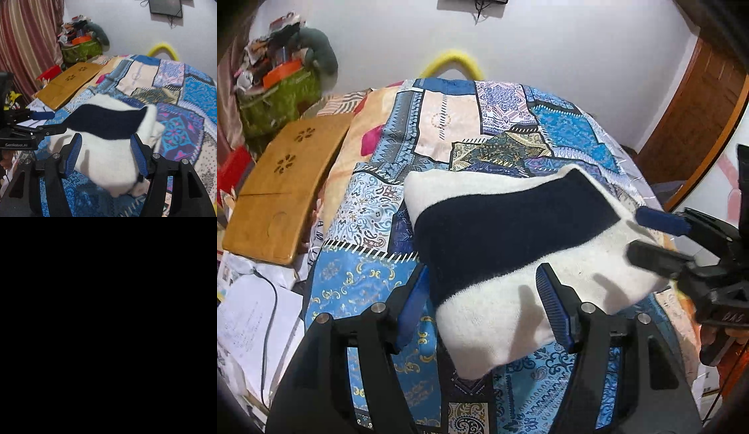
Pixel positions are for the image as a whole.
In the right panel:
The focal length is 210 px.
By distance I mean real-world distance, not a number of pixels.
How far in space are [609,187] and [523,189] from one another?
24.8 centimetres

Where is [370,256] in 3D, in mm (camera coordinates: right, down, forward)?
(-150, 54, 238)

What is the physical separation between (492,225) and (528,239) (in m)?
0.034

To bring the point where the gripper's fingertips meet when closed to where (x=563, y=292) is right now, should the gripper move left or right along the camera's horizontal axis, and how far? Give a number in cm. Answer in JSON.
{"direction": "right", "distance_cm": 3.8}

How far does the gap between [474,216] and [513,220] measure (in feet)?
0.117

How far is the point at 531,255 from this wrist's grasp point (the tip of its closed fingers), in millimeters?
47

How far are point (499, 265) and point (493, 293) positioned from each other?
25 millimetres

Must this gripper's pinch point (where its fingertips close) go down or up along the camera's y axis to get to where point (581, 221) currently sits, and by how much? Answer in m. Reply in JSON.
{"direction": "up", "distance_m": 0.029}

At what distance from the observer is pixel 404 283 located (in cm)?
22.9

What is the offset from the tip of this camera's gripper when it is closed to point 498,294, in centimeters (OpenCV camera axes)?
(1.0, 1.9, 0.1)

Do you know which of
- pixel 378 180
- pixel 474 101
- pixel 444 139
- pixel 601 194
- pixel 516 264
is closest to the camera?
pixel 516 264

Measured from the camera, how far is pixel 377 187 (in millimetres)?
299

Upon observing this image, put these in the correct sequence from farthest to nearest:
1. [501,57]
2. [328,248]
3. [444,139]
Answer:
[501,57]
[444,139]
[328,248]

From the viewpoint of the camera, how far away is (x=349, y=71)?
0.931 meters

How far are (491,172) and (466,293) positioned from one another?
0.237 metres

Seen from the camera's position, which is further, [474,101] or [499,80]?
[499,80]

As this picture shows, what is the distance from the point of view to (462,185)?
237 mm

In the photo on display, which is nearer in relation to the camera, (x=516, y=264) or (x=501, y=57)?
(x=516, y=264)

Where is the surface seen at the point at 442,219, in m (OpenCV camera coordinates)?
(-0.038, 0.003, 0.188)

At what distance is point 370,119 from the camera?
0.445 metres

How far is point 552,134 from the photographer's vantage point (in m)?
0.491

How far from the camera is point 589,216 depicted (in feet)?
0.599

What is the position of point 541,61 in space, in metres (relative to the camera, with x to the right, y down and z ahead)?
(0.421, -1.108, 1.136)

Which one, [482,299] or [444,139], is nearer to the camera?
[482,299]

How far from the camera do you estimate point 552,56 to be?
3.593 ft

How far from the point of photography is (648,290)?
0.406 ft

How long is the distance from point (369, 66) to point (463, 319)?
1568mm
